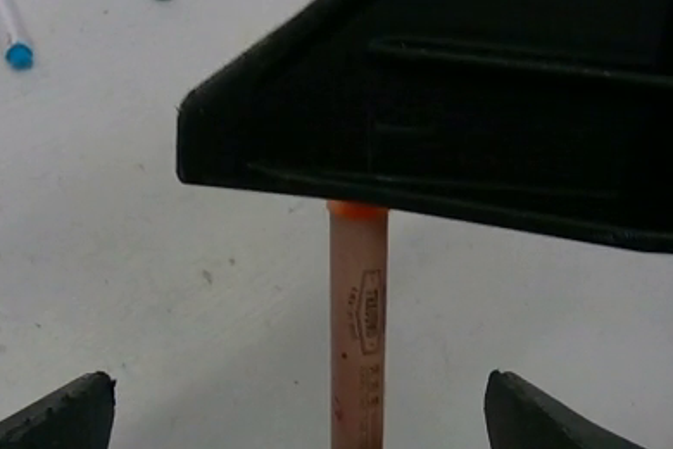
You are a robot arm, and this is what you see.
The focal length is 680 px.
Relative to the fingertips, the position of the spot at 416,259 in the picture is higher.
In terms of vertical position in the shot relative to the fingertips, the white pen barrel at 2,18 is further up.
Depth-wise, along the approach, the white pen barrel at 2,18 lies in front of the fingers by 0.234 metres.
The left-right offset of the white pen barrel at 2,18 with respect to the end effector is 0.159 metres to the left.
